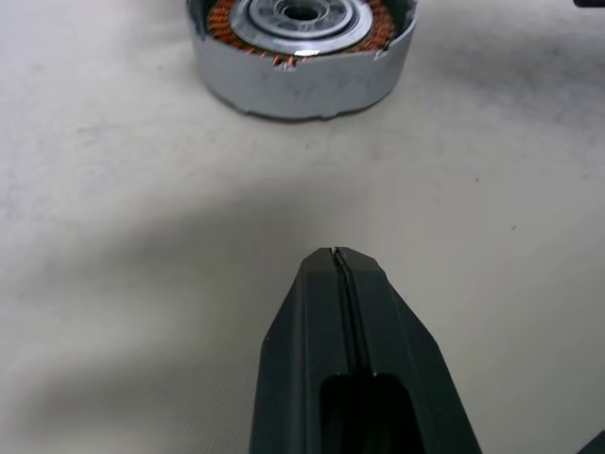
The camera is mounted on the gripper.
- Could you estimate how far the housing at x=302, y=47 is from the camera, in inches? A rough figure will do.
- 5 inches from the camera.
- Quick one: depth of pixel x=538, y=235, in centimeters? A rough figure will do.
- Roughly 12 centimeters from the viewpoint.
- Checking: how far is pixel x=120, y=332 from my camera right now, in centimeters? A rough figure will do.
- The camera is 10 centimeters from pixel x=120, y=332.
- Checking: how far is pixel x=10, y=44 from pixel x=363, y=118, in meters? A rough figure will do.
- Somewhere around 0.17 meters.
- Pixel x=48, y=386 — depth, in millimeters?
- Somewhere near 91 millimeters.
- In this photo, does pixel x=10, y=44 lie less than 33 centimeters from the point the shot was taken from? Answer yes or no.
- Yes.
